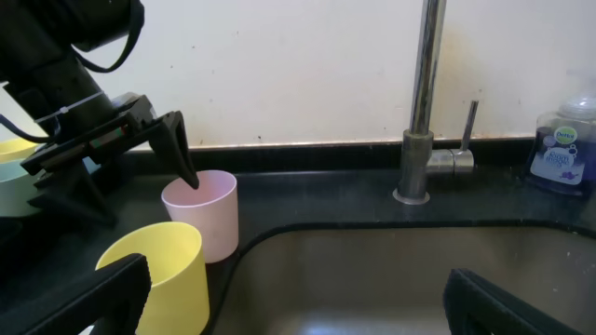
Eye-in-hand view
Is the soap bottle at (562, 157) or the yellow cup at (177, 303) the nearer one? the yellow cup
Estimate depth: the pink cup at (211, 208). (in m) 0.290 meters
